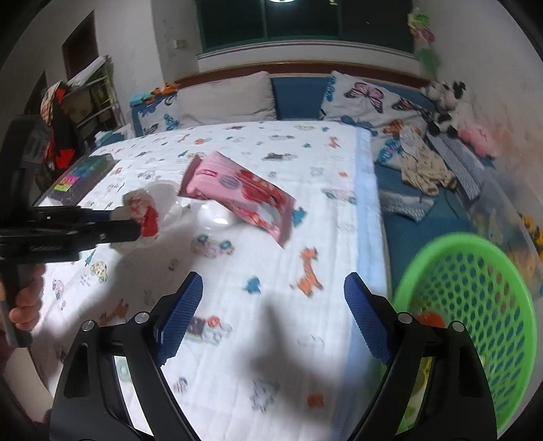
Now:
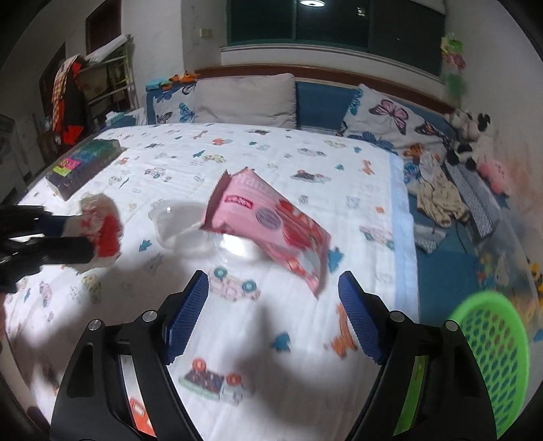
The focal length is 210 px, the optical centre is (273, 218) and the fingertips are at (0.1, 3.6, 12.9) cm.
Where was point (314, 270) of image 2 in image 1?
[273, 221]
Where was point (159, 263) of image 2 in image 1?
[154, 240]
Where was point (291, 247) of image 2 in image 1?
[249, 202]
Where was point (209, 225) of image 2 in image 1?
[185, 192]
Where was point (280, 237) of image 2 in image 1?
[239, 195]
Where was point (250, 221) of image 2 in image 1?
[215, 185]
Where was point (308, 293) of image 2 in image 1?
[274, 244]
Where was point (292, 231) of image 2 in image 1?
[251, 191]
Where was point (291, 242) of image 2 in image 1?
[249, 197]
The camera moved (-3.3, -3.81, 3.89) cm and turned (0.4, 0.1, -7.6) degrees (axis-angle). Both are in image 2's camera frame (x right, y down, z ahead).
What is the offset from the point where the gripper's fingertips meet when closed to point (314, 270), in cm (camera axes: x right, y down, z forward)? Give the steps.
In image 1: (273, 221)
Lens distortion: small
With the camera's turn undone = (273, 221) rotated by (-0.4, -0.1, 7.6) degrees = (272, 222)
Disparity in y = 222 − 270 = -48 px
Pixels from centre = 222 − 218 = 4 px
Depth = (focal length × move down − pixels from centre × move ahead) / disparity = (210 × (-3.81) − 4 × 3.89) / (-48) = (-800.1 − 15.56) / (-48) = -815.66 / (-48) = 17.0 cm
Right of the camera ≈ 3.4 cm
Down from the camera ≈ 4.4 cm
Offset = (right, down, depth) − fingertips = (3.4, 4.4, 17.0) − (0.1, 3.6, 12.9) = (3.3, 0.8, 4.1) cm
If I closed now, would that point be between the fingertips? no
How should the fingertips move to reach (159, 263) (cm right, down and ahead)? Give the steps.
In image 1: (154, 240)
Lens distortion: too large to triangulate
Estimated depth ≈ 19.5 cm
Right of the camera ≈ -12.0 cm
Down from the camera ≈ 4.7 cm
Offset = (right, down, depth) − fingertips = (-12.0, 4.7, 19.5) − (0.1, 3.6, 12.9) = (-12.1, 1.1, 6.6) cm
If I closed now, would that point be between the fingertips? no
